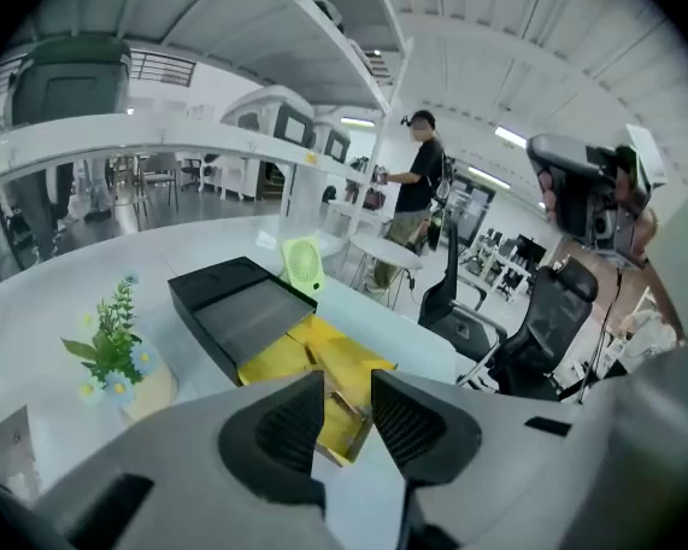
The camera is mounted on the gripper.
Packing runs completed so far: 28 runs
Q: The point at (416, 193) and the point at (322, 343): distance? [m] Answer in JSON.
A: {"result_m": 1.51}
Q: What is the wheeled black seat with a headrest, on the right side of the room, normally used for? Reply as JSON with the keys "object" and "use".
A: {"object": "office chair", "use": "sitting on, usually while working at a desk"}
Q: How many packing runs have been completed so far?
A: So far, 28 packing runs have been completed.
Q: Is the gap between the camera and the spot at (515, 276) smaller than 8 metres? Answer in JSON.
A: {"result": true}
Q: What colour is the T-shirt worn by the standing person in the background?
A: Black
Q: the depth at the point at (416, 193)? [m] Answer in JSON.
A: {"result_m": 1.43}
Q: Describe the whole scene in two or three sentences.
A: A gripper with two dark, ridged fingers reaches over a white table holding an open box, a small fan-like item and a potted flower arrangement. Behind the table is a bright indoor workspace with shelving, chairs and a round table. Someone wearing a cap stands in the background.
